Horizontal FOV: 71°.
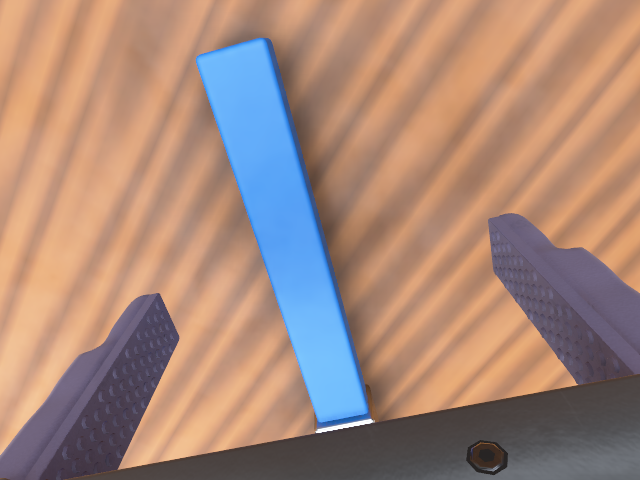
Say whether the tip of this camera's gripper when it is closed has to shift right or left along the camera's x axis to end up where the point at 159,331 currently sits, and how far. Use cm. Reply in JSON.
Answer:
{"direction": "left", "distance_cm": 5.4}

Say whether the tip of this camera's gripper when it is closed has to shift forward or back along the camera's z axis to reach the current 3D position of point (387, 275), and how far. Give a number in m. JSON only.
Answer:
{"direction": "forward", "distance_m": 0.045}

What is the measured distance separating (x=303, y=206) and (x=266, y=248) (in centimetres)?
2.2

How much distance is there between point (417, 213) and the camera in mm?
185

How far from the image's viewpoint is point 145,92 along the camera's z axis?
0.543 feet

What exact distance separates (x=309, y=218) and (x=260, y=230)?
19 millimetres

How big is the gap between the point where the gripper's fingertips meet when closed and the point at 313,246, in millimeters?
21

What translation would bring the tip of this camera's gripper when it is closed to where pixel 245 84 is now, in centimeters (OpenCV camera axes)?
(-2.6, -6.5, -0.7)

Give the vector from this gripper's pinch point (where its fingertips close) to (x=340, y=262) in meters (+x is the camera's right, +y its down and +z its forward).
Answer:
(0.007, -0.004, 0.042)

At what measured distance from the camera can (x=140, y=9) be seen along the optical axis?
15.4cm

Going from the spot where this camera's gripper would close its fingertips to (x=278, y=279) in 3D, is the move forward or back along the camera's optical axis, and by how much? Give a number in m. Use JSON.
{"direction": "forward", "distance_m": 0.023}

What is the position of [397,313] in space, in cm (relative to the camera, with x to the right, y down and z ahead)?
(3.5, 3.4, 20.5)

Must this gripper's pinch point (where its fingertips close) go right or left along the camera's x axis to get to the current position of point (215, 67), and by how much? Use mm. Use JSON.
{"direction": "left", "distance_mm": 35}

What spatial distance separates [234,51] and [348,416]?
0.517 ft

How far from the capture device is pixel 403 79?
16.4 cm

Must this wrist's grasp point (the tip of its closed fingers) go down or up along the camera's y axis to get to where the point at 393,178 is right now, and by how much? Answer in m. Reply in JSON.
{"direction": "up", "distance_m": 0.039}

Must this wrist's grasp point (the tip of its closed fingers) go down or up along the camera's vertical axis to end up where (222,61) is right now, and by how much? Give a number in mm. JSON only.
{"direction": "up", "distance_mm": 71}

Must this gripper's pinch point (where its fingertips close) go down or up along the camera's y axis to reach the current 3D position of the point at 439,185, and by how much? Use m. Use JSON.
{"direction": "up", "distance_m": 0.036}

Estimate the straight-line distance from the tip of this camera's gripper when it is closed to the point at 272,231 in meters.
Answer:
0.029

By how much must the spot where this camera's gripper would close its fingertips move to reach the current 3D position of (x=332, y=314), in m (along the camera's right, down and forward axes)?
(0.004, 0.016, 0.029)
